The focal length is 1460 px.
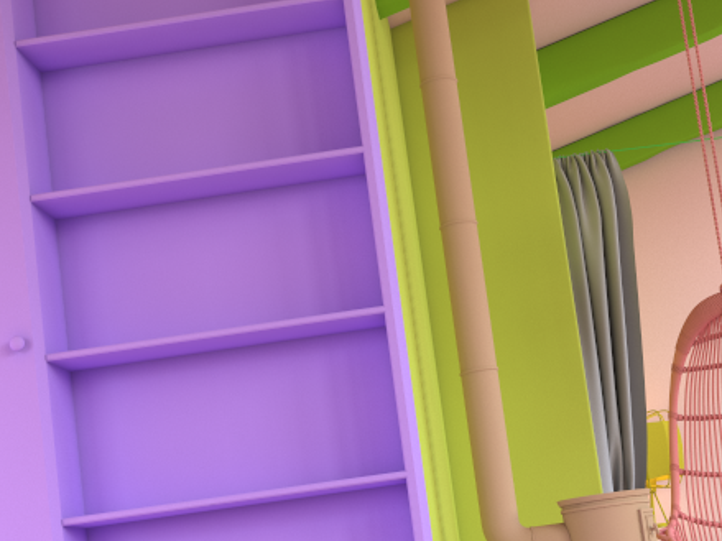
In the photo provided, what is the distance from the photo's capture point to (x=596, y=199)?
25.3 ft

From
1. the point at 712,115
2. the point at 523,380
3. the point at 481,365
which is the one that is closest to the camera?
the point at 481,365

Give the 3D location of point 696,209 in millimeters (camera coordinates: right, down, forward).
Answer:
(2217, -403, 9574)

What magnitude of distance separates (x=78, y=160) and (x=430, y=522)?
60.7 inches

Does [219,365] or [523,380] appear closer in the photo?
[219,365]

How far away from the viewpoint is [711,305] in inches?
227

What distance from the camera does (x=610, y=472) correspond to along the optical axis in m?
7.35

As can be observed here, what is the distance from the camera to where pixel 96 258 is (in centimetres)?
449

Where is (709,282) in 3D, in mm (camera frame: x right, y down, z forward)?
(2287, 74, 9469)

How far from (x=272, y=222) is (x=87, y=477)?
938 mm

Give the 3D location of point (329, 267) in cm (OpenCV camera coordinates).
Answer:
(-9, -1, 440)

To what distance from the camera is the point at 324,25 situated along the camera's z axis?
14.8 ft

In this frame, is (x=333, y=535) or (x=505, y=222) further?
(x=505, y=222)

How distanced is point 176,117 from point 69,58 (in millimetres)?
363

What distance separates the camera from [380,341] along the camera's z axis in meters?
4.34

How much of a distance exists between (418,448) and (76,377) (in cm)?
105

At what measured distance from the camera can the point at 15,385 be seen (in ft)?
13.7

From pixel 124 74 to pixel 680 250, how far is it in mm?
5712

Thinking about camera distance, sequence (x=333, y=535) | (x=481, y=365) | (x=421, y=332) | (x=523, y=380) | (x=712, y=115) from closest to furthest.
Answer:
(x=333, y=535) < (x=481, y=365) < (x=421, y=332) < (x=523, y=380) < (x=712, y=115)

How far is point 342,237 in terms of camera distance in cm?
441

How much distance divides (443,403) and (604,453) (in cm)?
148

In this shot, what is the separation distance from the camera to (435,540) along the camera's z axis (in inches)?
173

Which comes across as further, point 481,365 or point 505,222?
point 505,222
